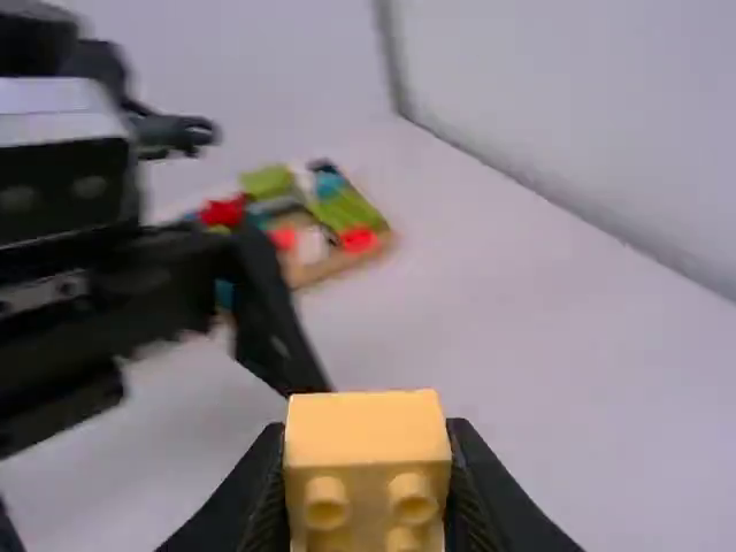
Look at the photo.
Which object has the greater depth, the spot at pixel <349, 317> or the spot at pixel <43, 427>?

The spot at pixel <349, 317>

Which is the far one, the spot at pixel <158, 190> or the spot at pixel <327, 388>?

The spot at pixel <158, 190>

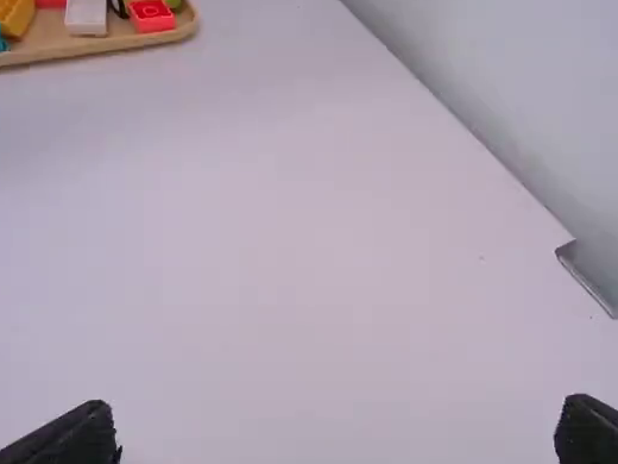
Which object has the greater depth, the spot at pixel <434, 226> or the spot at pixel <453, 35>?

The spot at pixel <453, 35>

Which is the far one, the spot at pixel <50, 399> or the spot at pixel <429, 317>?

The spot at pixel <429, 317>

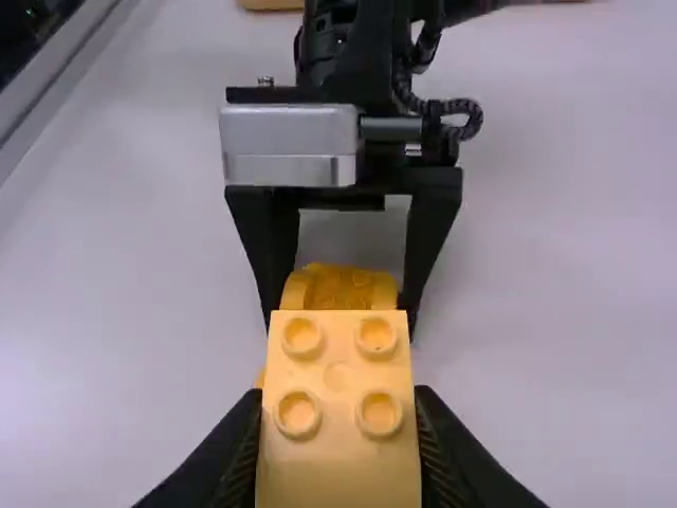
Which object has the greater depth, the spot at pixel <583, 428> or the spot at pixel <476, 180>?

The spot at pixel <476, 180>

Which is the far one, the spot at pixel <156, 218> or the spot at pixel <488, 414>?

The spot at pixel <156, 218>

